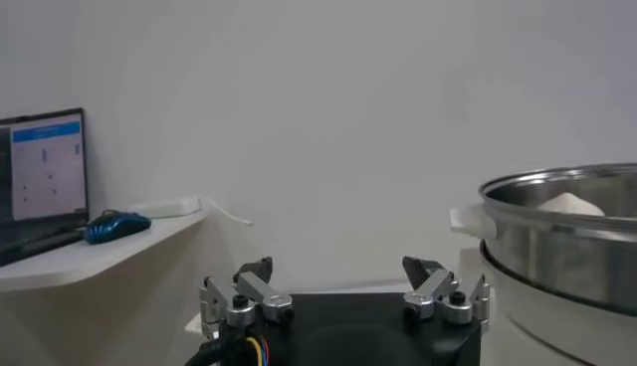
**Question:** How far does the camera sit from the surface at x=608, y=188?
(A) 27.5 centimetres
(B) 43.1 centimetres
**Answer:** B

**Question:** What's the z-distance of the steamer @ x=557, y=234 from the camera?
(A) 84.5 centimetres
(B) 151.1 centimetres
(C) 47.3 centimetres
(D) 26.4 centimetres
**Answer:** D

**Question:** depth from camera for the surface at x=571, y=333
(A) 80.3 centimetres
(B) 46.6 centimetres
(C) 15.7 centimetres
(D) 27.1 centimetres
**Answer:** D

**Question:** For the surface at x=573, y=239 and the surface at x=51, y=83, which is farther from the camera?
(A) the surface at x=51, y=83
(B) the surface at x=573, y=239
**Answer:** A

**Question:** Please compare the surface at x=86, y=280 and the surface at x=597, y=309 and say which is nearer to the camera.
(A) the surface at x=597, y=309
(B) the surface at x=86, y=280
**Answer:** A

